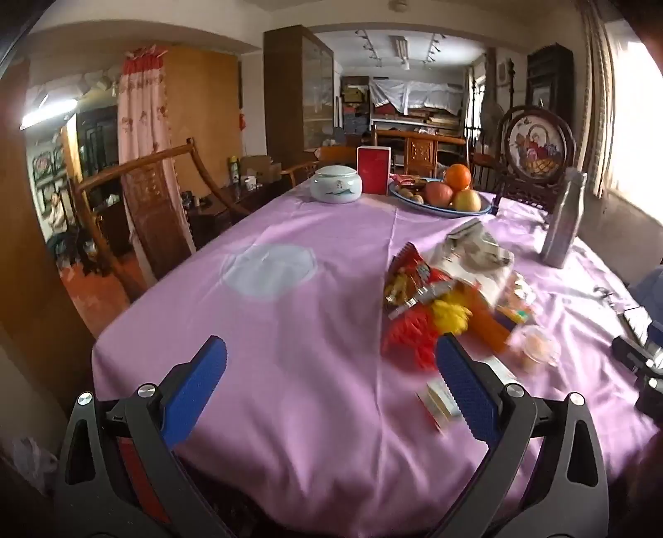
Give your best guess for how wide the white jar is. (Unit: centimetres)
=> 13.2 cm
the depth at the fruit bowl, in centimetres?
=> 56.7 cm
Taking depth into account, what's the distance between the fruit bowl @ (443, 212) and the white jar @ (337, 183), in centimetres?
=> 26.7 cm
